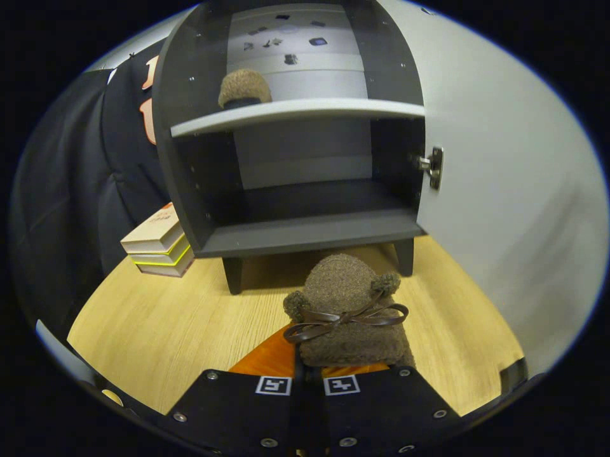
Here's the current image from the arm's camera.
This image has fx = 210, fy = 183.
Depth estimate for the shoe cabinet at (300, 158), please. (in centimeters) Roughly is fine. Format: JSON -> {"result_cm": 45}
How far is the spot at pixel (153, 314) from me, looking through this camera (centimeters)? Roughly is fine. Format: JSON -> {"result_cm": 29}
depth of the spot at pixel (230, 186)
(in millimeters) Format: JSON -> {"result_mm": 400}
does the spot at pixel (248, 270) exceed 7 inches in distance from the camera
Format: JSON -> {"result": true}
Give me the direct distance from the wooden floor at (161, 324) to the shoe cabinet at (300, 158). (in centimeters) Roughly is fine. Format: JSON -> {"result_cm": 49}
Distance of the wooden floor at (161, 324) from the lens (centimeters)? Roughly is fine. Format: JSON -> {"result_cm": 26}
